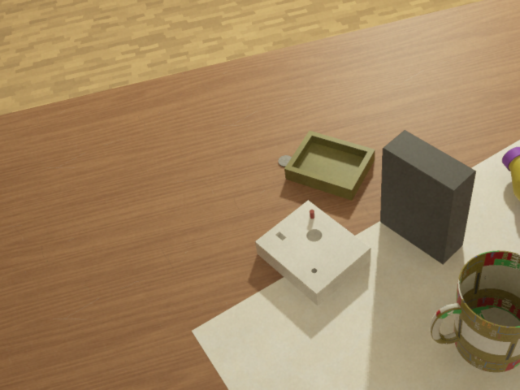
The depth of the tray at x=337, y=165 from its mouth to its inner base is 1.4 cm.
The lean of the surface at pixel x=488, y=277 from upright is 3 deg.
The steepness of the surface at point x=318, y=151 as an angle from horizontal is 0 deg.
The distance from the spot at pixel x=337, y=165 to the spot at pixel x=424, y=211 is 17.7 cm.
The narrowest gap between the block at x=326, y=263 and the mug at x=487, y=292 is 12.0 cm.
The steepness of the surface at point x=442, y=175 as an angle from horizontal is 0 deg.
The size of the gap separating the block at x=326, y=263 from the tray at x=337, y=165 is 3.9 cm.
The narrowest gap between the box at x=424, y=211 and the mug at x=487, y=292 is 6.1 cm.
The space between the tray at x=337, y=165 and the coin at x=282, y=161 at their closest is 0.4 cm.
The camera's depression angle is 49 deg.
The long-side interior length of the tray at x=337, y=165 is 8.1 cm.
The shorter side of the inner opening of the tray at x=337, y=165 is 6.1 cm.
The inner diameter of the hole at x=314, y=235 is 1.9 cm.
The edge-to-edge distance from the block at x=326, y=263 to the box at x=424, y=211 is 4.9 cm.
